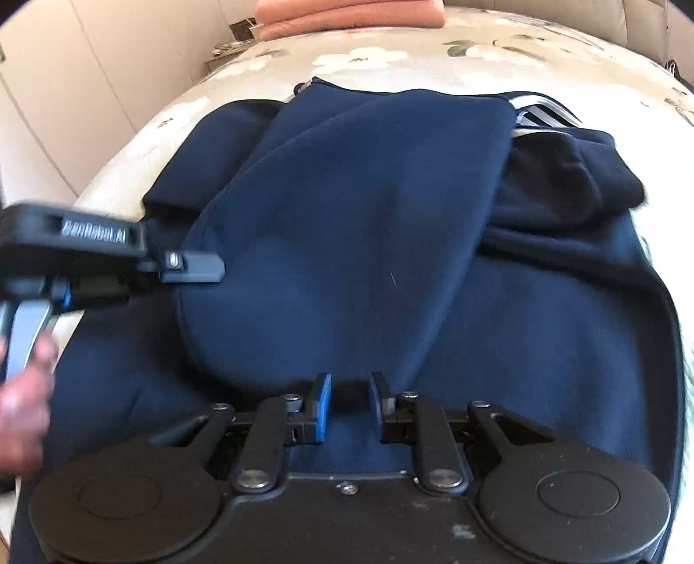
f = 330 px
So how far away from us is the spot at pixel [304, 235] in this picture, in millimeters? 217 millimeters, roughly.
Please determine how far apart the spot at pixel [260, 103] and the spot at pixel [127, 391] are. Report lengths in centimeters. approx 35.3 centimeters
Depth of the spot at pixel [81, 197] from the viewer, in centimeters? Depth: 42.6 centimeters.
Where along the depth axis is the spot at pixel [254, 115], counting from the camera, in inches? 14.0 inches from the camera.
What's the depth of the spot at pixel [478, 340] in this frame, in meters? About 0.171 meters from the camera.
